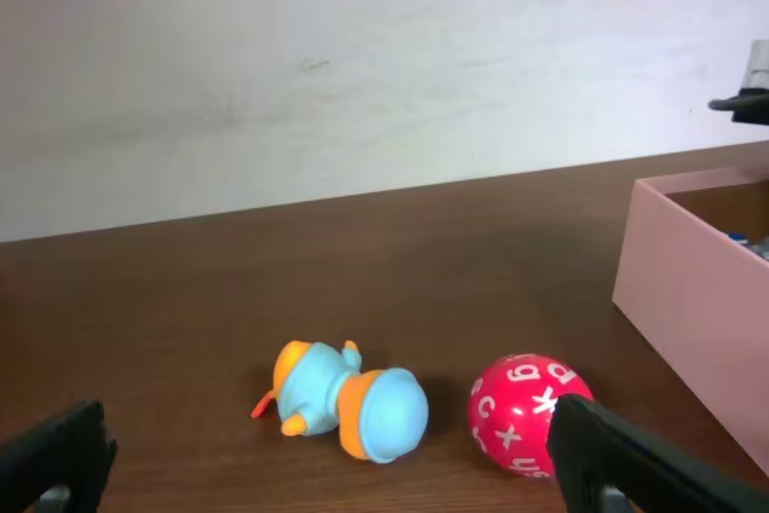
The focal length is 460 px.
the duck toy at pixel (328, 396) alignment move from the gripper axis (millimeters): 4 to the left, 127 down
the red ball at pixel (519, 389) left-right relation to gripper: right
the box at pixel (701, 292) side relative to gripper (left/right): right
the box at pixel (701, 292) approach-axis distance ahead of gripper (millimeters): 155
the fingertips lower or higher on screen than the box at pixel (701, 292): lower
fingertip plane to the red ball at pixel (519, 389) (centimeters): 10.9
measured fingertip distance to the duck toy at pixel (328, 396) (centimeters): 19.2
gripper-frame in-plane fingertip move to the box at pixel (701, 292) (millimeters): 209 to the right, 60 down
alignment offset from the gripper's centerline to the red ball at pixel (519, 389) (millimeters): 93 to the right, 90 down
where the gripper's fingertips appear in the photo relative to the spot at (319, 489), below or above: above
